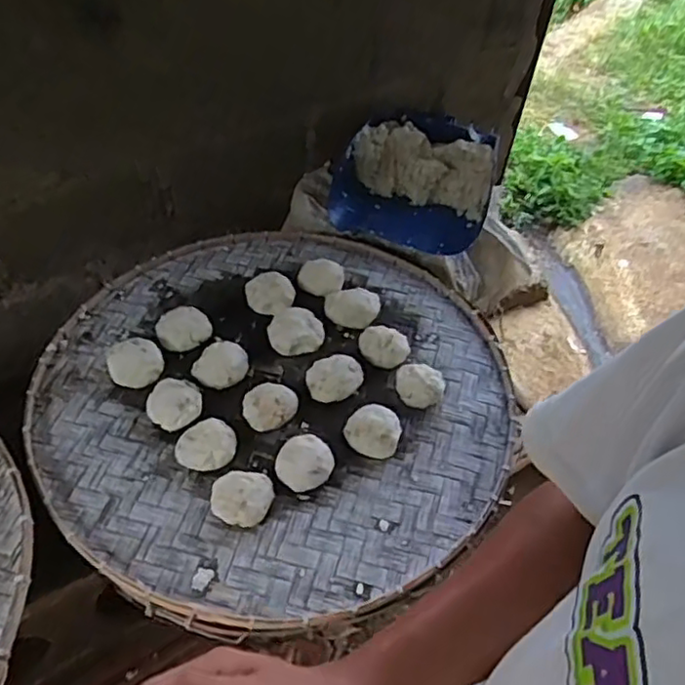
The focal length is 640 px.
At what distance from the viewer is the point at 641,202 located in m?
2.49

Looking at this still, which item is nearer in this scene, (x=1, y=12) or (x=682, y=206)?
(x=1, y=12)

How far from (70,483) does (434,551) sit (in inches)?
19.52

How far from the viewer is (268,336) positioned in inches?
41.17

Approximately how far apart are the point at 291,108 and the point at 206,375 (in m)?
0.56

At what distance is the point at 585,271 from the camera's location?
7.688 feet

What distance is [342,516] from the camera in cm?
85.6

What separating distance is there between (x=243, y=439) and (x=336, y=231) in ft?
1.63

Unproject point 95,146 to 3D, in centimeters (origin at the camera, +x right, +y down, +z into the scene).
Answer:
(-40.7, -32.2, 105.1)

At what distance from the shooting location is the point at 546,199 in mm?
2453

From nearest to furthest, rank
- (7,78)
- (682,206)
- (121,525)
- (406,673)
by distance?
(406,673), (121,525), (7,78), (682,206)

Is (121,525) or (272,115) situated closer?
(121,525)

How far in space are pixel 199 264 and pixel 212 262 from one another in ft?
0.08

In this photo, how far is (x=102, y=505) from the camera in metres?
0.84

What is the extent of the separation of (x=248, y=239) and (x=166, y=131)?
0.792 ft

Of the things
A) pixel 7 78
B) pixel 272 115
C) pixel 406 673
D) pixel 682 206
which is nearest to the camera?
pixel 406 673

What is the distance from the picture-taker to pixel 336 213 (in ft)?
4.14

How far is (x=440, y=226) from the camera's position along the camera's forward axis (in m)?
1.25

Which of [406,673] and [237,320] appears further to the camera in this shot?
[237,320]

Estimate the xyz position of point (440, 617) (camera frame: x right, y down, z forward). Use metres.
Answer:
(0.064, 0.179, 0.416)

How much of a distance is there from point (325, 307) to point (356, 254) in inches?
7.20

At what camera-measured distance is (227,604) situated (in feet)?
2.51

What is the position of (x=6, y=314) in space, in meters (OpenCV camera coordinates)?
(-0.625, -0.052, 1.188)
